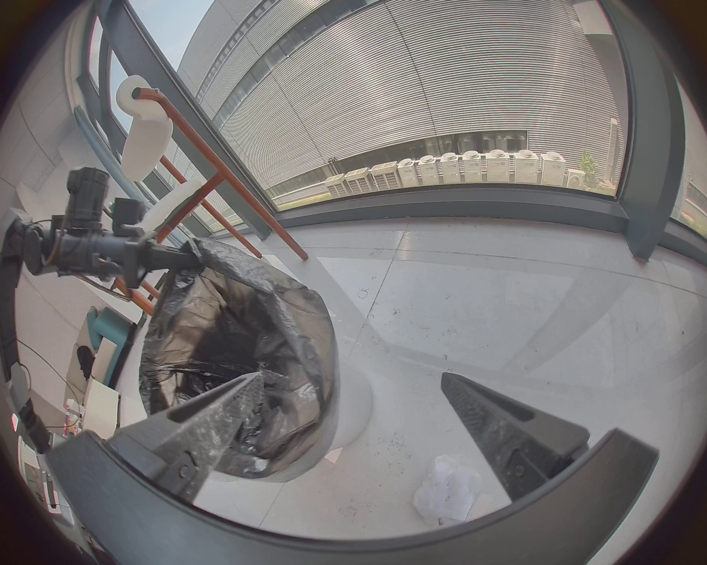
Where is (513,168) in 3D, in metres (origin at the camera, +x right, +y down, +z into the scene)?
(0.430, -0.305, 0.364)

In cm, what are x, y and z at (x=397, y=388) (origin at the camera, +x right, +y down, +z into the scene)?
(8.0, 18.5, 30.7)

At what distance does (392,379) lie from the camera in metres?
0.321

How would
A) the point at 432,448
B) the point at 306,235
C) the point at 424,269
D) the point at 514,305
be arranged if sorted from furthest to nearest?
the point at 306,235 > the point at 424,269 > the point at 514,305 > the point at 432,448

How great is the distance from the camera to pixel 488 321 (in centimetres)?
30.2

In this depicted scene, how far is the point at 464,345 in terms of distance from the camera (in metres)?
0.299

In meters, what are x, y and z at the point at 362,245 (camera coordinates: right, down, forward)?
(0.031, -0.118, 0.587)

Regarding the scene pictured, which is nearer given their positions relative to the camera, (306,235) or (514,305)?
(514,305)

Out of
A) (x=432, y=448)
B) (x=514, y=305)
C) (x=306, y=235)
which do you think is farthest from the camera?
(x=306, y=235)

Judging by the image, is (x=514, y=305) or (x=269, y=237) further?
(x=269, y=237)

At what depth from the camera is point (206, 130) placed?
1.976ft

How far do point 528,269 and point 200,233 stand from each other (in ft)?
8.321

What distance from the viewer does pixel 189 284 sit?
0.195 meters

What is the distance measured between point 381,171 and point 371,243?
0.825ft

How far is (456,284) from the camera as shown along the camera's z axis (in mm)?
374

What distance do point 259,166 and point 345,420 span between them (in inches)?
40.41

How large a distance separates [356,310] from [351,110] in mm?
564

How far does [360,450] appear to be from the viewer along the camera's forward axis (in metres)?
0.262

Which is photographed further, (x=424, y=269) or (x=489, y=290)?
(x=424, y=269)

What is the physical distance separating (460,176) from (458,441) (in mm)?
625

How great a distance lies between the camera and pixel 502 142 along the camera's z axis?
33.0 centimetres

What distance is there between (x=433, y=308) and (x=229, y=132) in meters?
1.071

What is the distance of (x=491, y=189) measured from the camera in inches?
16.50
